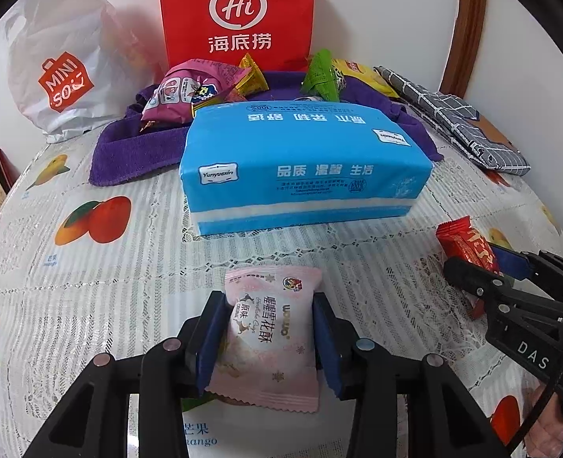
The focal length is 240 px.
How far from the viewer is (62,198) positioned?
173 millimetres

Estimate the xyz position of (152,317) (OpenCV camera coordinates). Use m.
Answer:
(-0.071, 0.049, 0.114)

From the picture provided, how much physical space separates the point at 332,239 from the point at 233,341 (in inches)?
3.64

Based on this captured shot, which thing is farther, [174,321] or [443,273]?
[443,273]

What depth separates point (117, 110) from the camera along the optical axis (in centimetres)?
28.4

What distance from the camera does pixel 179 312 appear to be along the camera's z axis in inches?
4.65

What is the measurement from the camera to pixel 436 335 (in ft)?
0.36

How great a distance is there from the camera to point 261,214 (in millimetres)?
144

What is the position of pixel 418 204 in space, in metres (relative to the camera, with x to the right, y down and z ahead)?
(0.122, -0.023, 0.190)

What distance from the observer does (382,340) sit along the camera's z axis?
0.370 feet

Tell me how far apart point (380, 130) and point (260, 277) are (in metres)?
0.12

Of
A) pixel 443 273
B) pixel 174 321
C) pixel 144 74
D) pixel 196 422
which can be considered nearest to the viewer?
pixel 196 422

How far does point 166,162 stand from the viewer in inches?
7.39

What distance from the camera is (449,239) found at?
137mm

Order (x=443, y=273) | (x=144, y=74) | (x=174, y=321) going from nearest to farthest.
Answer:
(x=174, y=321) < (x=443, y=273) < (x=144, y=74)

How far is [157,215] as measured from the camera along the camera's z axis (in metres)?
0.16

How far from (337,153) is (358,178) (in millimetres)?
21

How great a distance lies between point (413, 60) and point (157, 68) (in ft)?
1.91

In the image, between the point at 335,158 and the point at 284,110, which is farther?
the point at 284,110

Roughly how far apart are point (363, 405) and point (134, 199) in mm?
204

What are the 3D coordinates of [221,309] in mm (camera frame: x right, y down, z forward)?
(-26, 36, 101)

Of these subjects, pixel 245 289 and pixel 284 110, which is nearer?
pixel 245 289

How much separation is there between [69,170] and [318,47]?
1.621 ft
